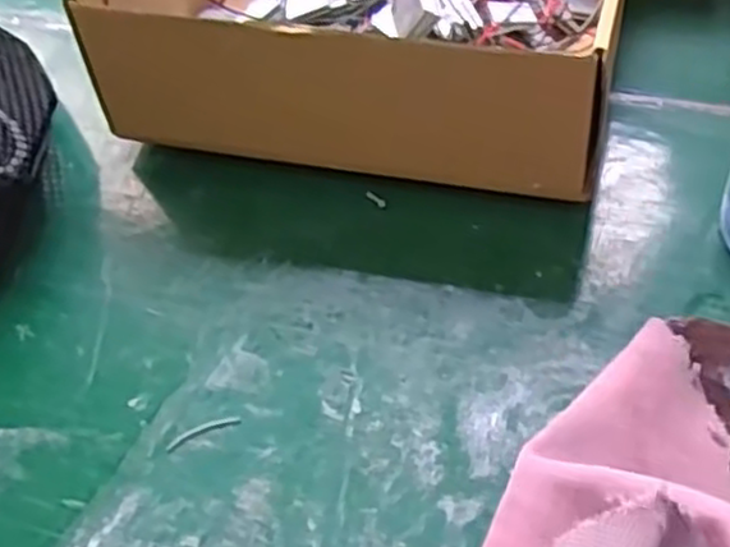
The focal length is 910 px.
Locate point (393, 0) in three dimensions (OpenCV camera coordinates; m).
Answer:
(0.012, -0.120, 0.391)

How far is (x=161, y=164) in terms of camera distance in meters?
0.399

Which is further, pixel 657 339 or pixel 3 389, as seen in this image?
pixel 3 389

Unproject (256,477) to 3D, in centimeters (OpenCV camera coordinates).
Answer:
(-3.6, 6.8, 31.5)

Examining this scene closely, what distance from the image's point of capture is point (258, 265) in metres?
0.364

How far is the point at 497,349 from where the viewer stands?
1.079 feet

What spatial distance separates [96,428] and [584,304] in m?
0.181

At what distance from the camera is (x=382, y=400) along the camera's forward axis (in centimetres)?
32.5

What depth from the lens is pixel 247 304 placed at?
0.354 metres

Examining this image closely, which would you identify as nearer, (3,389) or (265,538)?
(265,538)

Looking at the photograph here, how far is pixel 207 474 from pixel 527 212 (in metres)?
0.155

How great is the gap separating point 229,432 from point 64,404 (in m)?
0.063

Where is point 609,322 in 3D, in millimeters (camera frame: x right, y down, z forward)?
(90, 18, 329)

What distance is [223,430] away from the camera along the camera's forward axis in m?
0.328

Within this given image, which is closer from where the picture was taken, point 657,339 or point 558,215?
point 657,339

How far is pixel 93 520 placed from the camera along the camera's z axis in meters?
0.316

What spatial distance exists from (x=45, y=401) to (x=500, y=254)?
6.92 inches

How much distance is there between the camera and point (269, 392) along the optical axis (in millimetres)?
334

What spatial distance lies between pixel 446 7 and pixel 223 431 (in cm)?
19.4

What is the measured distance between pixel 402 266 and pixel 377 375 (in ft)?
0.155

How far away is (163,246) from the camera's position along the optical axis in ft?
1.239
